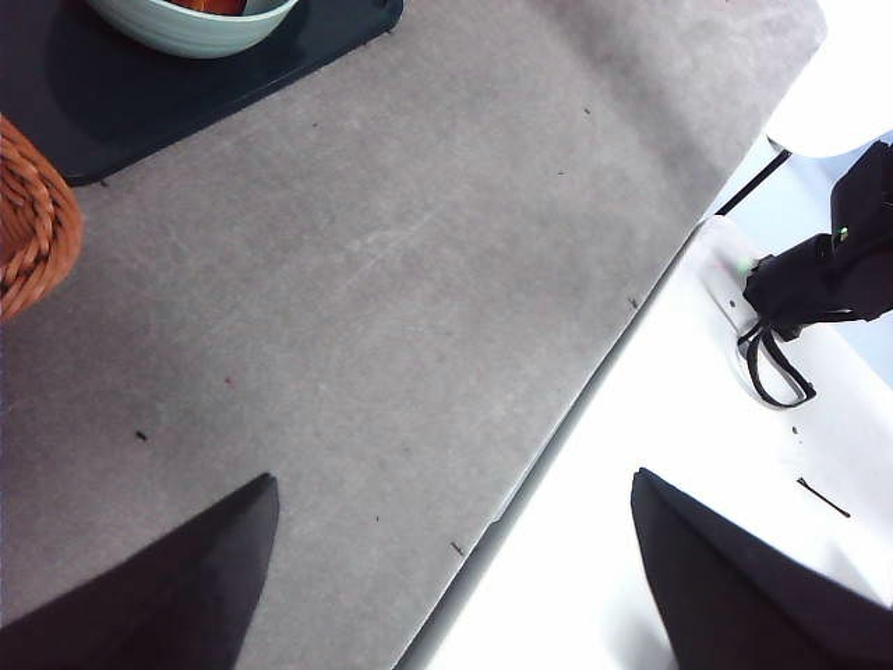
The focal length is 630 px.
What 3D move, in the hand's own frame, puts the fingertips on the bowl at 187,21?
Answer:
The bowl at 187,21 is 12.1 cm left, 10.3 cm up and 21.1 cm forward.
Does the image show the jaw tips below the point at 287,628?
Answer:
No.
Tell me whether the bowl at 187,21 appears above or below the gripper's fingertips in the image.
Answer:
In the image, the bowl at 187,21 is above the gripper's fingertips.
